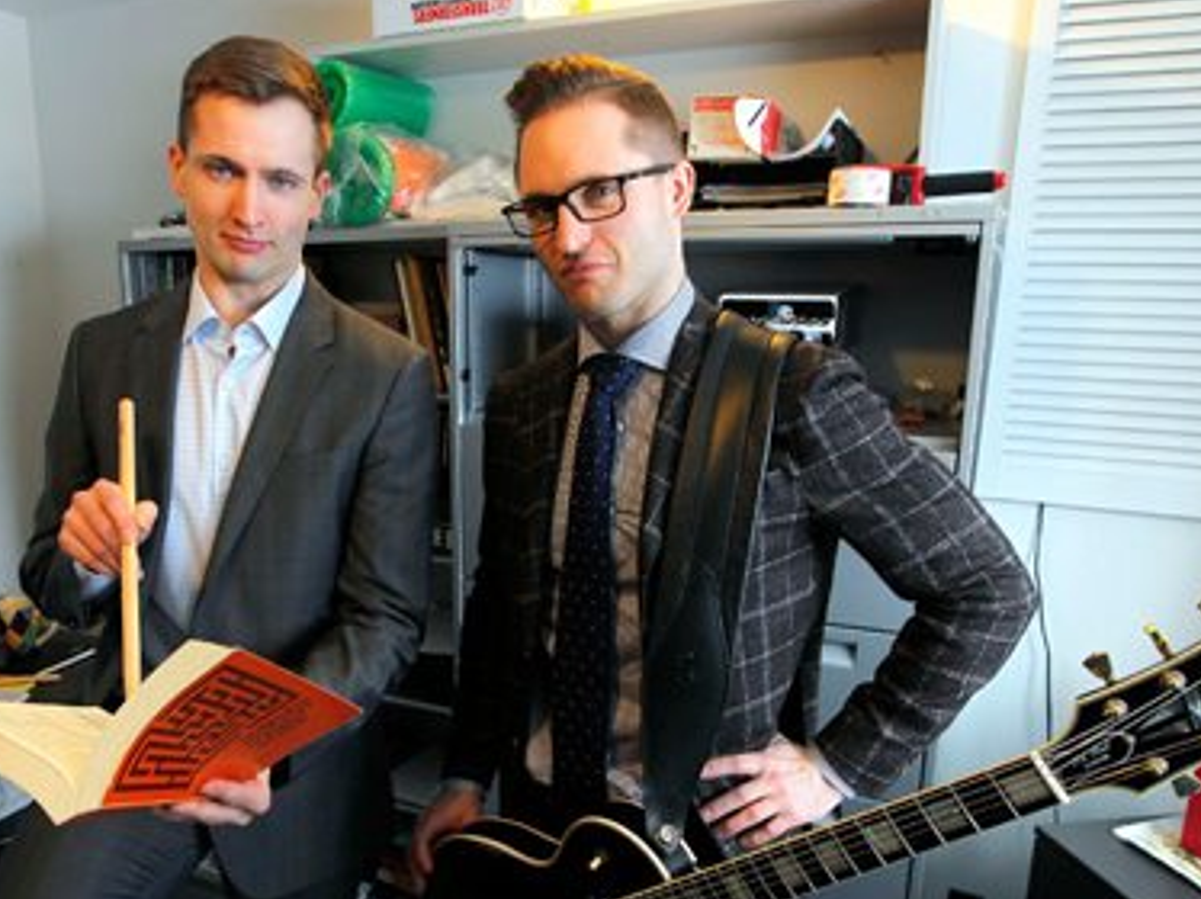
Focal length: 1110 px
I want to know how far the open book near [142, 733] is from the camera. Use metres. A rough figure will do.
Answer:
0.71 metres
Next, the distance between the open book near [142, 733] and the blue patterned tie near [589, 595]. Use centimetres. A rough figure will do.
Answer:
38 centimetres
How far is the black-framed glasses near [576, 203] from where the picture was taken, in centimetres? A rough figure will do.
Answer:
87 centimetres
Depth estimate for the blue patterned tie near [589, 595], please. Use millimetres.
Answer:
942 millimetres
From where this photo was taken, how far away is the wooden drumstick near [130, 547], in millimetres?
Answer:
848 millimetres
